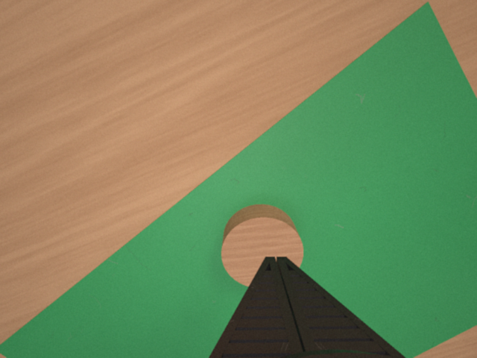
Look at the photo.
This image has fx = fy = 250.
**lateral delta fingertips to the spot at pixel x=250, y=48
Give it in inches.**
left by 0.3

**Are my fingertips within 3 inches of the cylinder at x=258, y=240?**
yep

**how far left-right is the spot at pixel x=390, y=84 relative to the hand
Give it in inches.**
right by 2.9

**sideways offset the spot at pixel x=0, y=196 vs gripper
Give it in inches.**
left by 7.0

